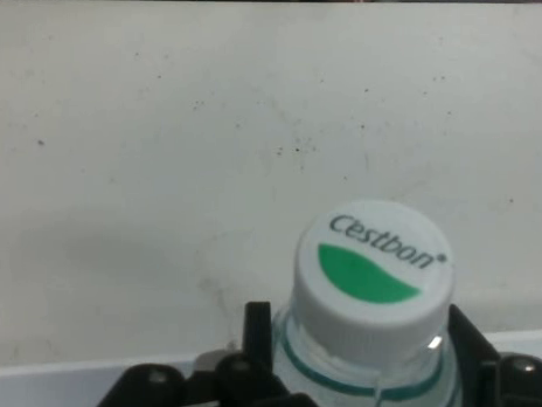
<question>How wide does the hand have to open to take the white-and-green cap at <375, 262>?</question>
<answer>32 millimeters</answer>
